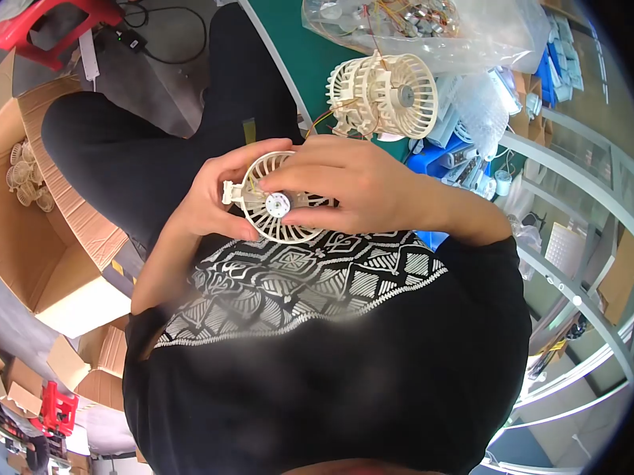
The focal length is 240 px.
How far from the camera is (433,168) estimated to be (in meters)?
0.384

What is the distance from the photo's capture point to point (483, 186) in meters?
0.404

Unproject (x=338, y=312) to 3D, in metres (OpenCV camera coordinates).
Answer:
(0.021, 0.070, 0.223)

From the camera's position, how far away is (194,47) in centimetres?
59.1

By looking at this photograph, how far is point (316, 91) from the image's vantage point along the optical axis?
237mm

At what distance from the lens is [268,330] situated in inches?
8.85

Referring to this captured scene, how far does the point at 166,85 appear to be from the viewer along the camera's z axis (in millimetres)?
592

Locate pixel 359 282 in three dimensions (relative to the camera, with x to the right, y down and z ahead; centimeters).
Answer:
(4.4, 4.6, 24.4)

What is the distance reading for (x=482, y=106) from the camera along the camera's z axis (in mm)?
283

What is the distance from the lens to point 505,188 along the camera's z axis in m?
0.524

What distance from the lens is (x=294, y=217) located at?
0.217m

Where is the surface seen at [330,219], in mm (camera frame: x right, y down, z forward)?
(12, -16, 208)

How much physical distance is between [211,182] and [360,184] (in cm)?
14.3
